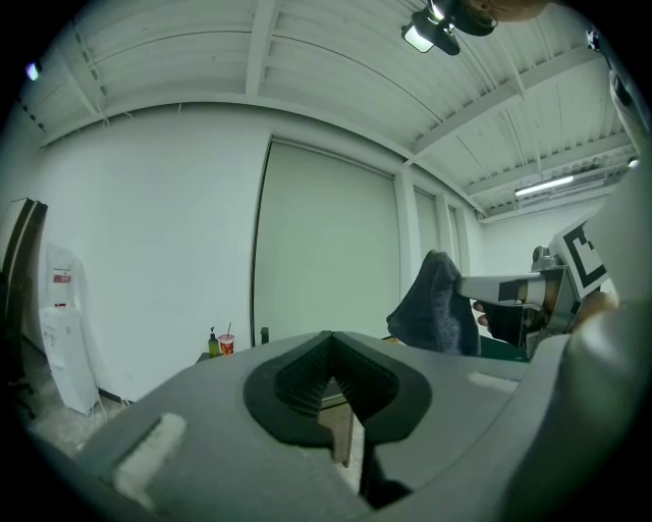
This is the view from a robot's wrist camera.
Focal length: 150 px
farther from lens, the spot at pixel (295, 140) or the cloth at (435, 305): the spot at pixel (295, 140)
distance between the spot at pixel (367, 331) and the cloth at (435, 305): 4.6 ft
straight-line distance the spot at pixel (370, 265) to the spot at pixel (447, 301): 4.4 ft
camera depth of the spot at pixel (410, 237): 5.2 ft
